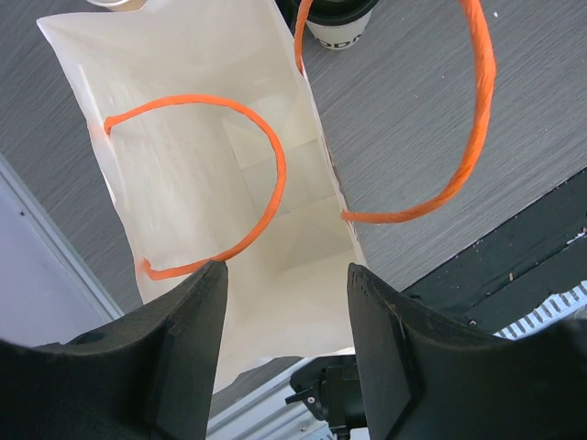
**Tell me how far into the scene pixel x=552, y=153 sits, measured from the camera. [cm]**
39.0 cm

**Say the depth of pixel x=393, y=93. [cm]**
40.7 cm

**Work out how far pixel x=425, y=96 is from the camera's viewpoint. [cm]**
40.3 cm

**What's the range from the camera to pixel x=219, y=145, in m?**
0.386 m

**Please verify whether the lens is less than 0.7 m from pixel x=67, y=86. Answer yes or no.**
yes

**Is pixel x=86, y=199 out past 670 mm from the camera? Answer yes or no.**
no

